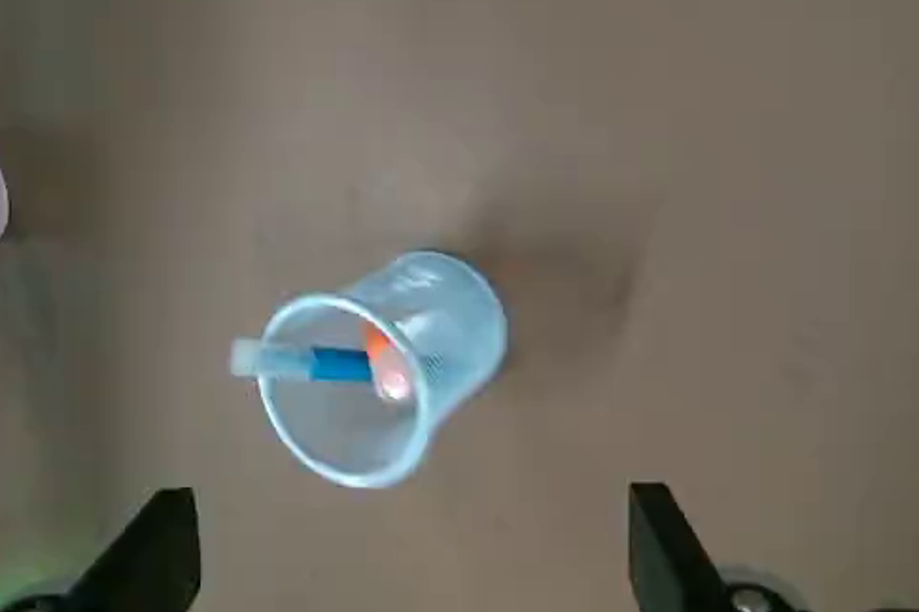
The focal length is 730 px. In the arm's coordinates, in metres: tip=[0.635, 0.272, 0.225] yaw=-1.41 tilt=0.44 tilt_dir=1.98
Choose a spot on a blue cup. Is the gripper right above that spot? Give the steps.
Blue cup: pixel (433, 306)
Where the gripper would land: (632, 257)
Gap right in the picture ≈ -0.079 m
Gap up in the picture ≈ -0.020 m
Picture right, in the arm's axes = (cos(yaw), sin(yaw)) = (cos(-1.41), sin(-1.41)) = (0.160, -0.987)
Picture up, in the arm's axes = (-sin(yaw), cos(yaw)) = (0.987, 0.160)
Move = gap right * picture right + gap up * picture up = -0.079 * (0.160, -0.987) + (-0.020) * (0.987, 0.160) = (-0.032, 0.075) m
Goal = tip + move = (0.635, 0.272) + (-0.032, 0.075) = (0.603, 0.347) m
Distance to move = sqrt((-0.032)^2 + 0.075^2) = 0.082 m
Lined up (within 0.02 m)? 0.082 >= 0.02, so no
